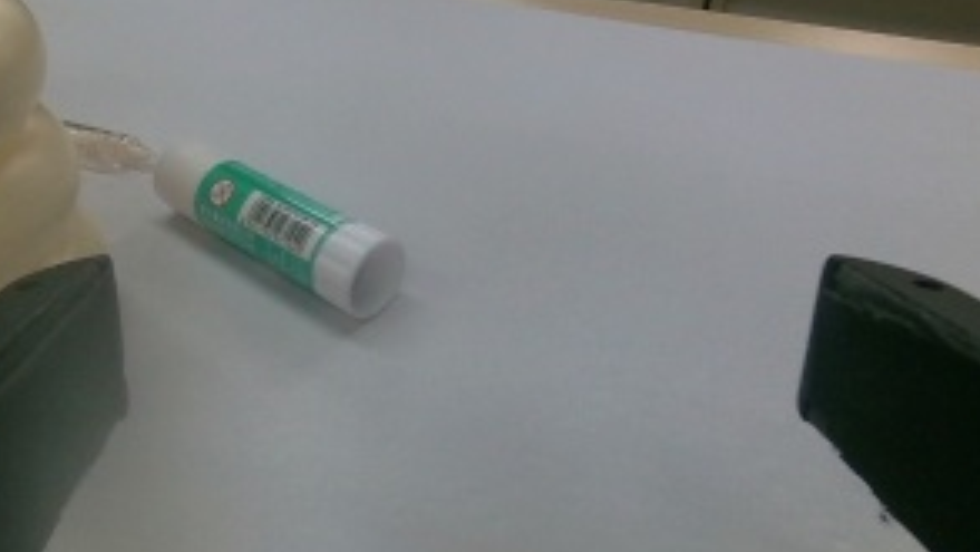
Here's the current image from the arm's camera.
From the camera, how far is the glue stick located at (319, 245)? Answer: Approx. 0.205 meters
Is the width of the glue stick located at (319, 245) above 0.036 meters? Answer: No
